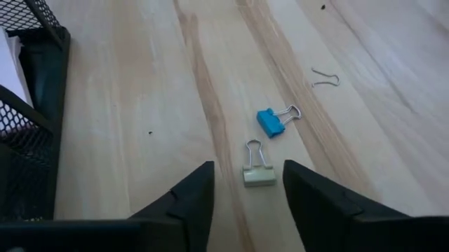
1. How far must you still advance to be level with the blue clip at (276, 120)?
Approximately 2.8 cm.
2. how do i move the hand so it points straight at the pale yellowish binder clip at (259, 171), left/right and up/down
Right by 0.5 cm; down by 0.0 cm.
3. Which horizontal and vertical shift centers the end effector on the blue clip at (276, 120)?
Right by 1.8 cm; up by 1.5 cm.
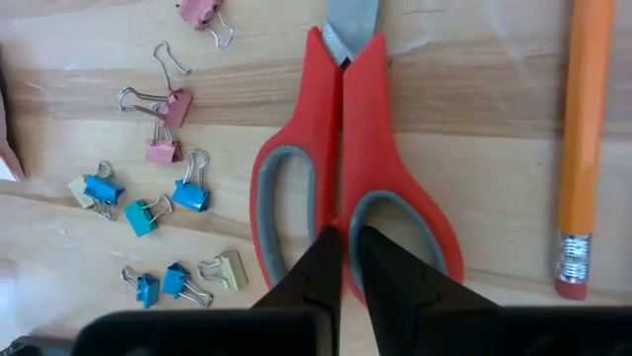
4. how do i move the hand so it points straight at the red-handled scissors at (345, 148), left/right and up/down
Left by 0.3 cm; up by 3.4 cm.
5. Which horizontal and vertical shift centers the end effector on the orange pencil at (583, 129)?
Right by 4.9 cm; up by 4.2 cm.
